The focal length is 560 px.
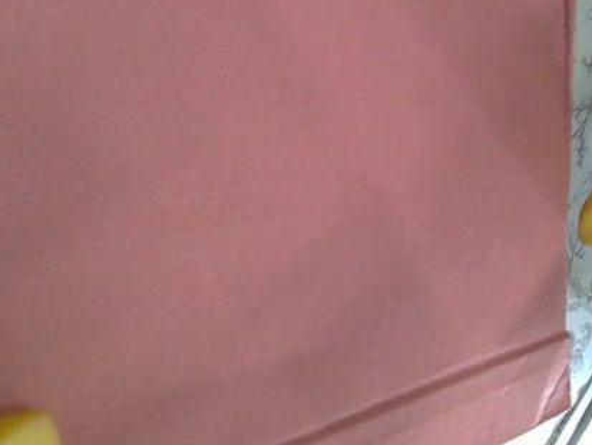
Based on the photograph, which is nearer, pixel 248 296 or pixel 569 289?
pixel 248 296

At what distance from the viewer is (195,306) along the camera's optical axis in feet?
0.347

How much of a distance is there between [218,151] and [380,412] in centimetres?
7.6

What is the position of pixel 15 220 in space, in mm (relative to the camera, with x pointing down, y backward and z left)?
(0, -87, 43)

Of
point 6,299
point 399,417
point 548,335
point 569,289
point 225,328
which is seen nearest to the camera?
point 6,299

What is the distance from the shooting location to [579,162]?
0.249m

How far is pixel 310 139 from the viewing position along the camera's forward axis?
11.7 centimetres

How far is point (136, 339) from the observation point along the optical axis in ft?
0.328

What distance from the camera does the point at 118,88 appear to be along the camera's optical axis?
0.094 meters

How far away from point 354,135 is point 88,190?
2.28 inches

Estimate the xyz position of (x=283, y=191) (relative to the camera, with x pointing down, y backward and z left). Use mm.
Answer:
(-6, -114, 3)

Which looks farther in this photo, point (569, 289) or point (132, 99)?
point (569, 289)

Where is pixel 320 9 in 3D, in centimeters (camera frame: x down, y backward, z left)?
(-4.4, -11.5, -0.5)

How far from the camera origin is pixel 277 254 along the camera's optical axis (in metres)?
0.115

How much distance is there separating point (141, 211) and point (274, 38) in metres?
0.042

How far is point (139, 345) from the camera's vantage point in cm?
10.0

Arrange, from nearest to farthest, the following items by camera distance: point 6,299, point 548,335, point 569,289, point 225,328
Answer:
point 6,299 → point 225,328 → point 548,335 → point 569,289

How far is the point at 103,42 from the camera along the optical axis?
0.091 metres

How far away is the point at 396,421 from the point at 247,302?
5.7cm

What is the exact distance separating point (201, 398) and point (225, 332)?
0.013 m

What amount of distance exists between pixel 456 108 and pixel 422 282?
0.150 feet

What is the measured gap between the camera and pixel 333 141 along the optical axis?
0.120 meters

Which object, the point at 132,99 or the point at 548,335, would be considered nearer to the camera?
the point at 132,99
